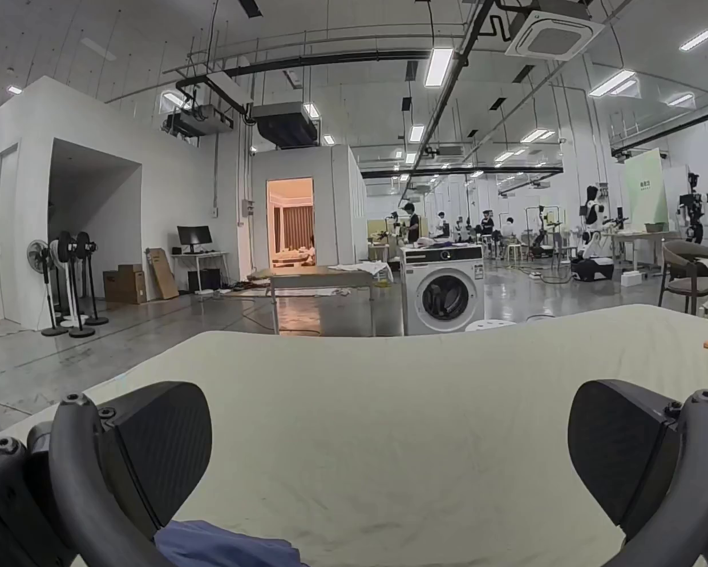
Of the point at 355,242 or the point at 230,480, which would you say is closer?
the point at 230,480

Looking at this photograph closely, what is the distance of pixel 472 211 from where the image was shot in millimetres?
8393

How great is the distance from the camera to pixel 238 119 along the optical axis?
641.0 centimetres

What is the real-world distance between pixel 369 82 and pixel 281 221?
4.487 m

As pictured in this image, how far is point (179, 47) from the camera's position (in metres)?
5.235

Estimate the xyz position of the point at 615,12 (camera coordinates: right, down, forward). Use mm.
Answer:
(3944, -3949, 2505)

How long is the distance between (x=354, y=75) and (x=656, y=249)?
813.6 cm

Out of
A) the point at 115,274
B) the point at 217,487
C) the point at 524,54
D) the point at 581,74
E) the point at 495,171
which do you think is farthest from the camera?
the point at 495,171

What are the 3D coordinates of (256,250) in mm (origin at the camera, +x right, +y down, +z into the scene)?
(-2297, -721, 7390)

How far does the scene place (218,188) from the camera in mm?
6603

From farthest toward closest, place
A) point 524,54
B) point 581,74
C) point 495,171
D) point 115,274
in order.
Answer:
point 495,171 > point 581,74 > point 115,274 > point 524,54

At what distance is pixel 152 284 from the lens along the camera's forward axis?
5.033 m

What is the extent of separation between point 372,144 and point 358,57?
4808mm

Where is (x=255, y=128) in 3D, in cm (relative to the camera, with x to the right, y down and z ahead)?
(-251.5, -369.8, 713.3)

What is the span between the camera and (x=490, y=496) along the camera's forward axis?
0.402m

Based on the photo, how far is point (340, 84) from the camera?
302.18 inches

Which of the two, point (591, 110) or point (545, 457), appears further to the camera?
point (591, 110)

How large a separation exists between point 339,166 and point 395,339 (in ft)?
21.743

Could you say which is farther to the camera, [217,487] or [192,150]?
[192,150]

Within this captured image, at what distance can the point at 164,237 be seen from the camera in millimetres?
5422

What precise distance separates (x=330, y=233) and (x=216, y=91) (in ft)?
12.873

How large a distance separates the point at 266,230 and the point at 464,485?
740.9 centimetres

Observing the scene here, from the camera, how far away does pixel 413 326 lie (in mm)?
2398
